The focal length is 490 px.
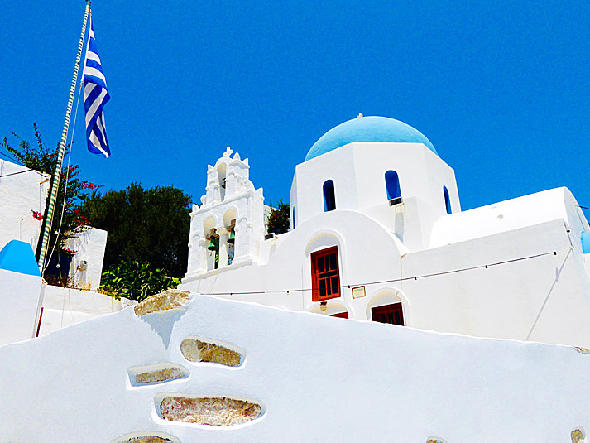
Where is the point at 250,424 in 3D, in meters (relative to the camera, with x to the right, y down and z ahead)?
(-0.41, 1.87, 4.49)

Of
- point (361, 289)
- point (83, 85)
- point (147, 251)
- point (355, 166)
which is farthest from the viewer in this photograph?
point (147, 251)

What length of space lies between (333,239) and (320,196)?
2.15m

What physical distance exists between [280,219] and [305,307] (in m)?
14.1

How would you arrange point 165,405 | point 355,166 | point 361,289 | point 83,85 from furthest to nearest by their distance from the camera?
point 355,166 > point 361,289 > point 83,85 > point 165,405

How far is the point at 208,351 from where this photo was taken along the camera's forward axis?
4781 millimetres

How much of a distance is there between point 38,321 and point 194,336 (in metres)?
3.96

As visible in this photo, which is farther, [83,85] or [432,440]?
[83,85]

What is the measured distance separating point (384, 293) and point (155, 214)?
54.5 ft

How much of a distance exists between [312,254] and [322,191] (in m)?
2.41

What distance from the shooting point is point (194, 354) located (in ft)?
15.5

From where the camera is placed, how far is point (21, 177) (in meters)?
12.2

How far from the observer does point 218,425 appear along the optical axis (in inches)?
176

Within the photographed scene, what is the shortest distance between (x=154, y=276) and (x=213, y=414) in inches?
524

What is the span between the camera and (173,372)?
4.60 metres

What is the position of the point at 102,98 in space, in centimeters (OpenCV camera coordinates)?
(-412, -262, 1036)

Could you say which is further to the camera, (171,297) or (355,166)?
(355,166)

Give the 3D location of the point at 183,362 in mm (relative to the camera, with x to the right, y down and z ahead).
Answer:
(-1044, 1315, 4546)

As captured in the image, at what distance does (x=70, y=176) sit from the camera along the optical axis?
612 inches

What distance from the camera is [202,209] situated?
56.5ft

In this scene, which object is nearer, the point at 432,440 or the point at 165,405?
the point at 165,405

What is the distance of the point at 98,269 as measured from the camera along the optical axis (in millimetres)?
15099

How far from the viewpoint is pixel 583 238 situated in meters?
12.7
